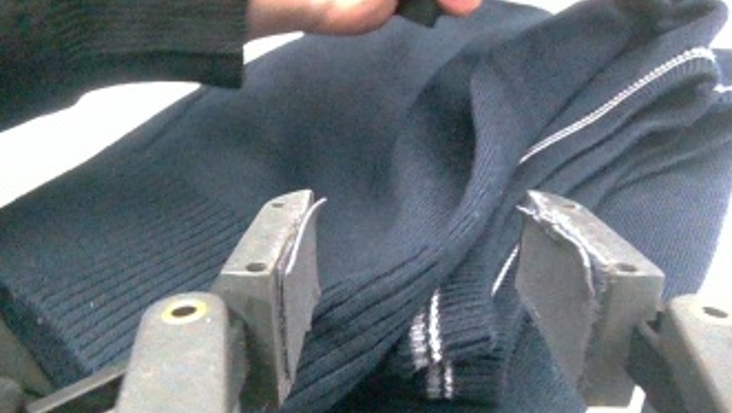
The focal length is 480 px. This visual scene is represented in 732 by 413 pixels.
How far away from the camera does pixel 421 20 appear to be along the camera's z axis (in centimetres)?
21.1

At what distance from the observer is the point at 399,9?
209mm

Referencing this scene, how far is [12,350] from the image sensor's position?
0.761 feet

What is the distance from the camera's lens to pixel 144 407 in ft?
0.174

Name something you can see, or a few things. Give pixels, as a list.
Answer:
- striped cuff [454, 343]
- navy sweater [410, 173]

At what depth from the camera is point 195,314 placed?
0.229 ft

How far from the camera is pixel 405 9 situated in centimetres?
20.8

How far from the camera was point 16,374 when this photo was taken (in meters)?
0.222
